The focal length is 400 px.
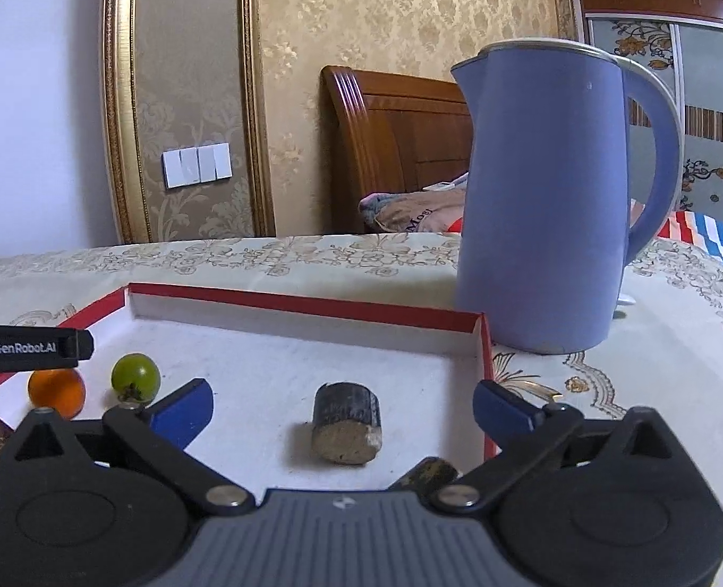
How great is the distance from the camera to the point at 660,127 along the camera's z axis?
243mm

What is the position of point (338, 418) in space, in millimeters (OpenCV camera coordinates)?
(-10, 58, 177)

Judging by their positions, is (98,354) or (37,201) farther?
(37,201)

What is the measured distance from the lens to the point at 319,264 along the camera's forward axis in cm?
45.8

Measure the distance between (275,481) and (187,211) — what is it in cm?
87.0

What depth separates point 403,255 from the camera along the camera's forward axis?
1.574 feet

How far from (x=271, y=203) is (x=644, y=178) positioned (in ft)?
10.12

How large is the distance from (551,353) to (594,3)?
362.0 cm

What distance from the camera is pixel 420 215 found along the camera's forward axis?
98.6cm

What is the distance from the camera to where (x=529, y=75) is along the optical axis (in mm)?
227

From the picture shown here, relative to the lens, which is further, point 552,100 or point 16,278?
point 16,278

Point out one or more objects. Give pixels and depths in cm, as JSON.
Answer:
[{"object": "green fruit", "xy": [135, 377], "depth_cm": 21.6}, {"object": "orange fruit", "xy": [57, 393], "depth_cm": 19.2}, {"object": "red-rimmed tray", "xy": [301, 303], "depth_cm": 29.6}, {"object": "embroidered tablecloth", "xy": [673, 374], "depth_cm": 23.0}, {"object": "blue kettle", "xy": [545, 204], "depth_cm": 25.3}]

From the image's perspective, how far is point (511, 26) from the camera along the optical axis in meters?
1.65

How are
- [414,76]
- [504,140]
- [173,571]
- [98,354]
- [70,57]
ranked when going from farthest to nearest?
[414,76] → [70,57] → [98,354] → [504,140] → [173,571]

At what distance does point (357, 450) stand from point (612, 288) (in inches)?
9.36

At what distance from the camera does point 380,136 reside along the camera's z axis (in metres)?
1.15

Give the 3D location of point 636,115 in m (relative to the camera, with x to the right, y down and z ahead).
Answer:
(2.282, -1.440, 2.431)

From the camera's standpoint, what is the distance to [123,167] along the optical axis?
0.75 meters
